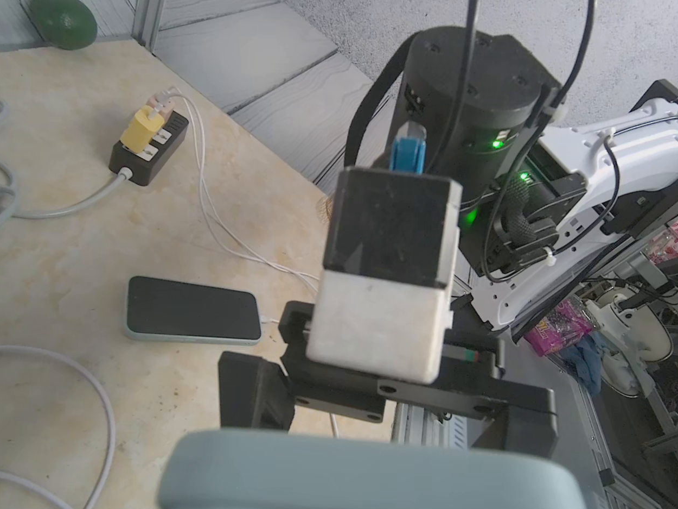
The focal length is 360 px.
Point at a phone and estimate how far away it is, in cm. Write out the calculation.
Pixel: (173, 310)
Endpoints: (126, 307), (258, 314)
Size in the image = √((258 - 126)² + (314 - 307)²) = 132 px
Physical size ≈ 14.3 cm
Distance from the camera = focal length × physical size / size in the image = 360 × 14.3 / 132 = 39.0 cm
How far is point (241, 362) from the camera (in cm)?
14.6
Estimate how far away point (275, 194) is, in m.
0.641
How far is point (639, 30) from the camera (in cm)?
60.8
